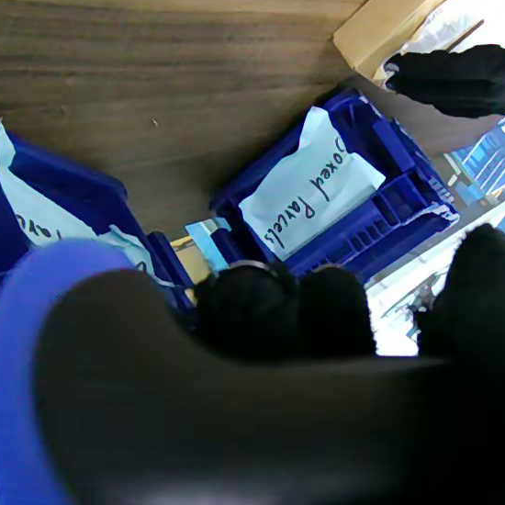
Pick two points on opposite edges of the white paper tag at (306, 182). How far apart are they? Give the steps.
True span ≈ 12.4 cm
Edge pixels: (253, 230), (345, 148)
Span in the image = √((345 − 253)² + (230 − 148)²) = 123 px
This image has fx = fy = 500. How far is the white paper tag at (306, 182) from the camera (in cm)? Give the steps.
Depth = focal length × true span ÷ span in the image = 500 × 12.4 ÷ 123 = 50.4 cm
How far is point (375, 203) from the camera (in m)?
0.465
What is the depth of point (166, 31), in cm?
29.5
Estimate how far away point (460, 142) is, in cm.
99.6
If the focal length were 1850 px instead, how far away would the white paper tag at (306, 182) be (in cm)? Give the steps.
Depth = focal length × true span ÷ span in the image = 1850 × 12.4 ÷ 123 = 186.5 cm
